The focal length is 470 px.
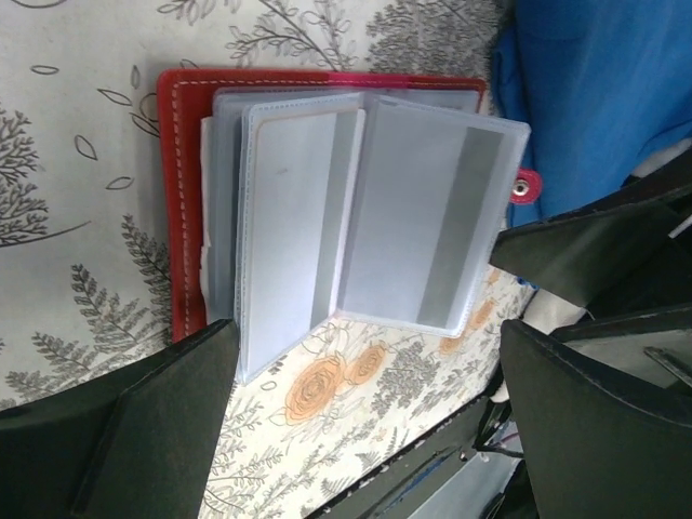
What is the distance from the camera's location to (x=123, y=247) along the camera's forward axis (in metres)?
0.13

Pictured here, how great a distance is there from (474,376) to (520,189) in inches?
9.08

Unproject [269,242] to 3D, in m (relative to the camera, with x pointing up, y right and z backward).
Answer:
(0.005, -0.023, -0.147)

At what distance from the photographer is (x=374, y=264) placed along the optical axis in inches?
7.41

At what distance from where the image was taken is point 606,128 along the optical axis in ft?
0.96

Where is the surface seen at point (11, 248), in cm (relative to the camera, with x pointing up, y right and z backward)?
(0.3, -7.8, -11.4)

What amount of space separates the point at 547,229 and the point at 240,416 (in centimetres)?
15.2

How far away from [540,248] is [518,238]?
13mm

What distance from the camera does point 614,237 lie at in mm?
190

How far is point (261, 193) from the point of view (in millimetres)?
135

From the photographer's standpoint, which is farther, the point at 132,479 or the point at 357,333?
the point at 357,333

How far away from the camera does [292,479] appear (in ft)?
0.86

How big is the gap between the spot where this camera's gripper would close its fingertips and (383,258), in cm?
4.4

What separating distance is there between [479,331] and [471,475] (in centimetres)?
33.4

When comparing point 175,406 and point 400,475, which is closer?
point 175,406

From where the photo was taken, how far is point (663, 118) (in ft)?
1.27

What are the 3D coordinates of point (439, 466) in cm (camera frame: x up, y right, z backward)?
(-21.5, 9.8, -47.4)

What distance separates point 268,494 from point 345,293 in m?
0.13

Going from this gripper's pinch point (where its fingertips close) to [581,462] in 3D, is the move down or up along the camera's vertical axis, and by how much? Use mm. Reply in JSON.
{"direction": "down", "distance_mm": 20}

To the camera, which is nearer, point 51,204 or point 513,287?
point 51,204

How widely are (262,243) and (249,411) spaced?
0.318ft

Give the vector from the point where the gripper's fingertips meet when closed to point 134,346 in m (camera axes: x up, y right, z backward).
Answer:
(-0.007, -0.074, -0.001)

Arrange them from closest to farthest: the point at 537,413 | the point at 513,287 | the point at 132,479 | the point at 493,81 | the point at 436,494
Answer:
the point at 132,479, the point at 537,413, the point at 493,81, the point at 513,287, the point at 436,494

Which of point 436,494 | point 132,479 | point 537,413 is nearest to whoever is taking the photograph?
point 132,479

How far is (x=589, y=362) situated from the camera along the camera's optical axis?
0.10 meters

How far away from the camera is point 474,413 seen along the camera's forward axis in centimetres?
48.7

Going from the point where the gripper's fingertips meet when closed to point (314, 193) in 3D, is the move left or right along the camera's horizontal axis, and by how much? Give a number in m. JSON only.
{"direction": "left", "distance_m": 0.018}
